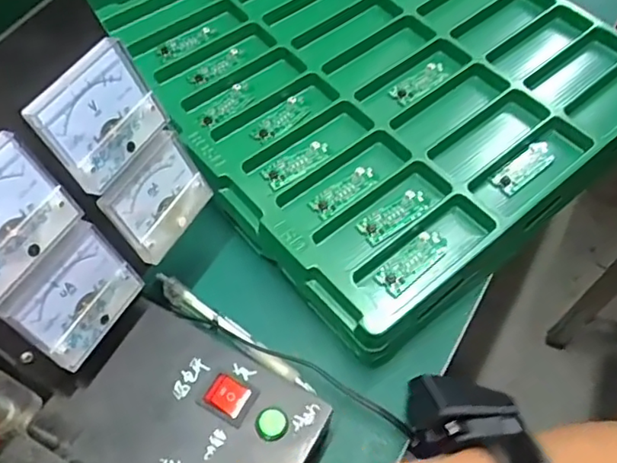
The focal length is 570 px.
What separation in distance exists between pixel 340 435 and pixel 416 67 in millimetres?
326

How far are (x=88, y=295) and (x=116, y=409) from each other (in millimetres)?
71

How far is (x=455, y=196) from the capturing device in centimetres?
43.2

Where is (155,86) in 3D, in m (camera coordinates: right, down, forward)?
(-0.130, -0.123, 0.488)

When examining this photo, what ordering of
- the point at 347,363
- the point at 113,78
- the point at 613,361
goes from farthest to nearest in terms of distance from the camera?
1. the point at 613,361
2. the point at 347,363
3. the point at 113,78

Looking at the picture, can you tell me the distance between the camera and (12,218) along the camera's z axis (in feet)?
0.929

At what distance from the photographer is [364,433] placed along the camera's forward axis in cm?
38.1

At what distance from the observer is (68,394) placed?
1.128 ft

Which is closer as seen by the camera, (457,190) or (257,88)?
(457,190)

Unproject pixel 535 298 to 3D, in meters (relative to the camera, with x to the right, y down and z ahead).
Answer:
(0.511, 0.150, 1.293)

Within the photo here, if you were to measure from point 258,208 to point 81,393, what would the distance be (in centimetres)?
16.9

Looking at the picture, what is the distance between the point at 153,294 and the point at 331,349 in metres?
0.137

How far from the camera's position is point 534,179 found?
0.448 meters

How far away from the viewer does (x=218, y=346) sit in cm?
36.2

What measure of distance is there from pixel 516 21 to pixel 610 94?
0.135 m

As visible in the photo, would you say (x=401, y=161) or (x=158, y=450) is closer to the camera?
(x=158, y=450)

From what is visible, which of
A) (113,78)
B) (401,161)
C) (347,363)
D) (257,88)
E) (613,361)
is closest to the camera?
(113,78)

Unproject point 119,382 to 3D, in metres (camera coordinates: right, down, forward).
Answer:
(-0.114, 0.091, 0.347)

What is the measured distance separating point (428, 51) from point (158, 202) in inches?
11.86

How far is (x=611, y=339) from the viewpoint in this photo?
1.067 metres

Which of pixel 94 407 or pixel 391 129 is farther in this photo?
pixel 391 129

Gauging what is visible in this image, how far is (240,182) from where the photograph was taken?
16.96 inches

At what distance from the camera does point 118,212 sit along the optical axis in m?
0.333
